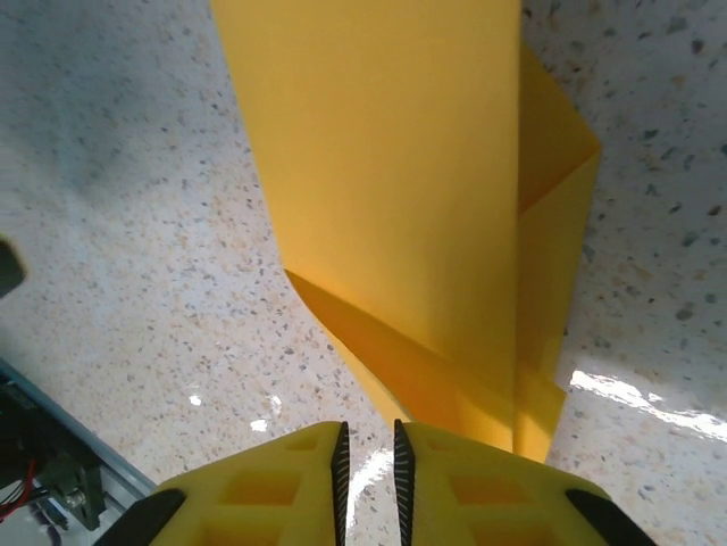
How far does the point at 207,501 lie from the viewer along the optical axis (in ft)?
0.199

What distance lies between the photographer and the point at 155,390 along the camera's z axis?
232 millimetres

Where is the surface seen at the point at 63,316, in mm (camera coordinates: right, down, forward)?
(-184, 24, 268)

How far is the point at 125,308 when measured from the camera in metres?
0.225

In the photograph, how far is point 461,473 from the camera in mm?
69

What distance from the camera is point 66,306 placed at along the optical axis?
262 millimetres

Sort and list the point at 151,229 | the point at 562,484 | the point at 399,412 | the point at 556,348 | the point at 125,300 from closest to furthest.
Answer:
the point at 562,484, the point at 556,348, the point at 399,412, the point at 151,229, the point at 125,300

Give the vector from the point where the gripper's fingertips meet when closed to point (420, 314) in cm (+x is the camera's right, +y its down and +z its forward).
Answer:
(1.4, -2.4, 3.3)

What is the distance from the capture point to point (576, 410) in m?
0.116

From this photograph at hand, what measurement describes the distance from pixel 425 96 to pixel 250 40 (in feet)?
0.192

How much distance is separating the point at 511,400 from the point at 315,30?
10.9 cm

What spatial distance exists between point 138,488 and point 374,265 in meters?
0.252

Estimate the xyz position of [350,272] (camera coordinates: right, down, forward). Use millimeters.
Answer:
(-5, -2, 136)

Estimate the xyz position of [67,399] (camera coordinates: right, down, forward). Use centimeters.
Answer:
(-20.4, 8.4, 30.1)

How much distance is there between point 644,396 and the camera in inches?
4.18

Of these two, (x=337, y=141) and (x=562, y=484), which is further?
(x=337, y=141)

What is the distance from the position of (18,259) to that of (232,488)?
0.430 feet

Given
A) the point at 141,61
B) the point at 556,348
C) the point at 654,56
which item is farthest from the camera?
the point at 141,61

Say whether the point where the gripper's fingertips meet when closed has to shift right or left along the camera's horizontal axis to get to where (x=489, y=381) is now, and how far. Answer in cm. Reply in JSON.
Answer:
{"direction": "right", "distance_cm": 3.2}

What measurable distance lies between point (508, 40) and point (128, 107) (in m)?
0.154

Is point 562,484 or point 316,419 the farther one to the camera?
point 316,419

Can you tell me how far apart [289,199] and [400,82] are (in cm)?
5.3

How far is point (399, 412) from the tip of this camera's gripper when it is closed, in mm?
50

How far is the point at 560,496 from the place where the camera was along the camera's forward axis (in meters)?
0.060

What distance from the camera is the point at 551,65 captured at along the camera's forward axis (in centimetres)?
9.8

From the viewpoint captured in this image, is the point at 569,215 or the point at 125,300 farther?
the point at 125,300

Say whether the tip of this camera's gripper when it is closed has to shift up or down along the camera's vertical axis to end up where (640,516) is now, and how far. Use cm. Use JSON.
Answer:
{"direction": "down", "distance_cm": 2.8}
